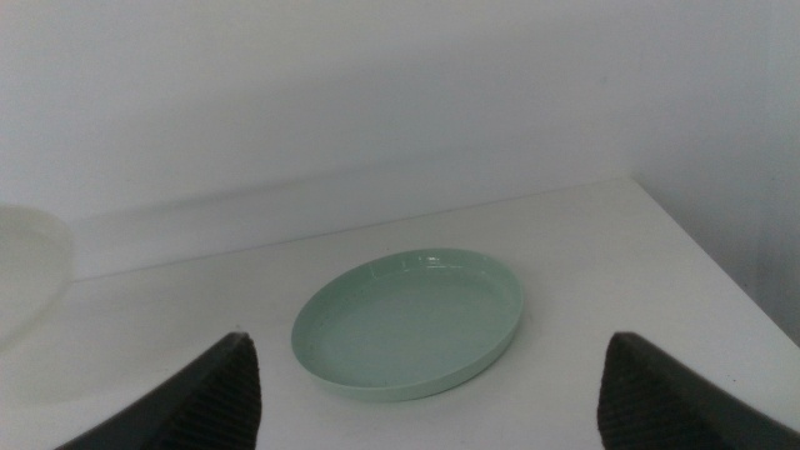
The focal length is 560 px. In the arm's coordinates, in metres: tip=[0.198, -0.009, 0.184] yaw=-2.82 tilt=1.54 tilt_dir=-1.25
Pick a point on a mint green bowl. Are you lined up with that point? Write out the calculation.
Mint green bowl: at (406, 325)
Going straight down, the gripper lands: below the image
Offset right in the image: about -0.035 m
Offset up in the image: about 0.290 m
Image right, in the arm's axes = (cos(yaw), sin(yaw)) = (cos(-2.82), sin(-2.82)) = (-0.949, -0.316)
Image up, in the arm's axes = (-sin(yaw), cos(yaw)) = (0.316, -0.949)
Move = offset right * image right + offset up * image up = -0.035 * (-0.949, -0.316) + 0.290 * (0.316, -0.949) = (0.125, -0.264) m
Goal = tip + move = (0.198, -0.009) + (0.125, -0.264) = (0.323, -0.273) m
Distance to move = sqrt(0.125^2 + (-0.264)^2) = 0.292 m
Lined up (within 0.02 m)? 0.292 >= 0.02, so no
